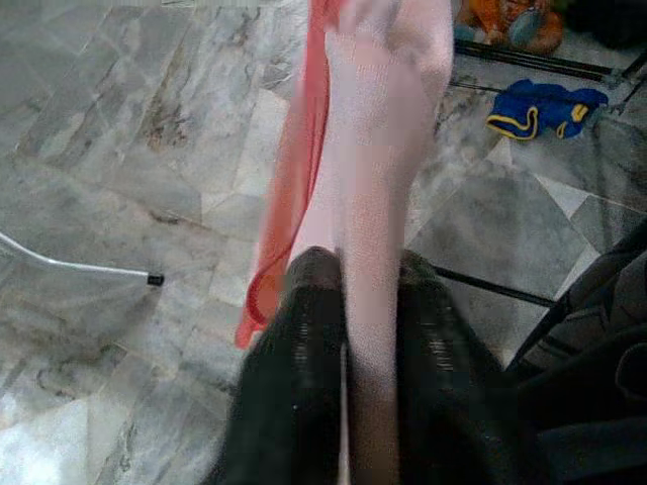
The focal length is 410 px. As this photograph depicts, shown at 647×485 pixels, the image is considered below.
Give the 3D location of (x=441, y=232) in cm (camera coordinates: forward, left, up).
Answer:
(87.7, -25.0, 1.3)

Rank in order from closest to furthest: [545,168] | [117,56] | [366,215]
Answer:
[366,215]
[545,168]
[117,56]

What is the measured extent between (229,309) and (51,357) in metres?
0.347

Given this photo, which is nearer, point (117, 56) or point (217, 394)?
point (217, 394)

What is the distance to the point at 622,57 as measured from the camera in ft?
3.491

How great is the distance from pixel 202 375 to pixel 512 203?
2.422 ft

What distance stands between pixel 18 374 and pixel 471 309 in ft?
2.844

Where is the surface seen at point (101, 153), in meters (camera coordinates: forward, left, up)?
(1.012, 0.559, 0.215)

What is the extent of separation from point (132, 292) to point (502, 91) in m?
1.029

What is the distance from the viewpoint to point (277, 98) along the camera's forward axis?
3.615 feet

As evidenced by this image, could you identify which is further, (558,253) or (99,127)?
(99,127)

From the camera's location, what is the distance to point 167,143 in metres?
1.027

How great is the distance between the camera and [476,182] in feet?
3.091

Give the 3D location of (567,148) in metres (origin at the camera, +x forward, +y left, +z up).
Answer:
(0.978, -0.584, 0.219)

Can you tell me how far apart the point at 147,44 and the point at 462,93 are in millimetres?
934

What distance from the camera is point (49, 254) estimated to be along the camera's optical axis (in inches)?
34.69

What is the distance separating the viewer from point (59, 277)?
0.859 metres

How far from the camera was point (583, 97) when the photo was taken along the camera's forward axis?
3.239 feet

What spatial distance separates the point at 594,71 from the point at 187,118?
41.96 inches

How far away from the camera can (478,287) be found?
81.1 centimetres

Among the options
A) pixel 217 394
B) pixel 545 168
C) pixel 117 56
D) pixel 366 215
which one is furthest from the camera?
pixel 117 56

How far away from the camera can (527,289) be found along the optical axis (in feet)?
2.634

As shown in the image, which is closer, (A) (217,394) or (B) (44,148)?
(A) (217,394)
